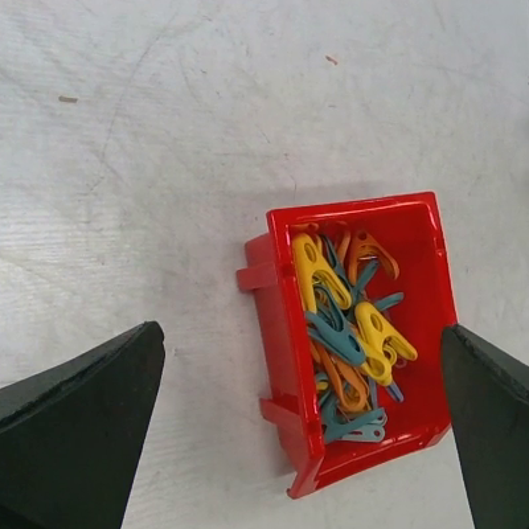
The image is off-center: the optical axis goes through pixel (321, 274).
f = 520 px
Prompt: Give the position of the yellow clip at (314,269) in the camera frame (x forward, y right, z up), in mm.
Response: (334, -5, 3)

